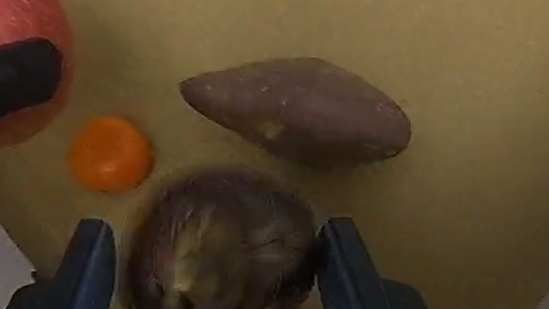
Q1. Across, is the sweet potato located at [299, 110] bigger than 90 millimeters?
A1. no

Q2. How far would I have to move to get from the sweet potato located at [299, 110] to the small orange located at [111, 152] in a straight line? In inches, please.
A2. 3 inches

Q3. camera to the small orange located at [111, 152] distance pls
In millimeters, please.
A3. 231 millimeters

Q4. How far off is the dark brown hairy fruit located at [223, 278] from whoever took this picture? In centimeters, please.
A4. 11 centimeters

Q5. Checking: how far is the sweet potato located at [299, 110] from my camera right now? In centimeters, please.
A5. 21 centimeters

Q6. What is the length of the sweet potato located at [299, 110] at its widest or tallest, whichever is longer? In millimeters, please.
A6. 76 millimeters

